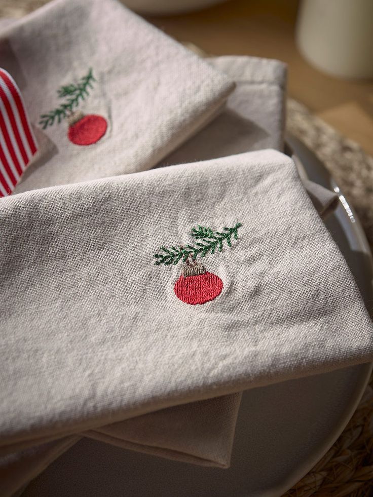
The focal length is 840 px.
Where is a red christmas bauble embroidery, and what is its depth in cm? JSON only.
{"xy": [198, 288], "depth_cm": 34.4}
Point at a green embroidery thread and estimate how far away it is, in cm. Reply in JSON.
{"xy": [199, 246], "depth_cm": 35.5}
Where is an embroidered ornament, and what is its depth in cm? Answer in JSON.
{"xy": [195, 271], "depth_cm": 34.9}
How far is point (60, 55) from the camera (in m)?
0.436
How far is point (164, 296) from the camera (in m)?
0.341
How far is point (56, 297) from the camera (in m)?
0.334
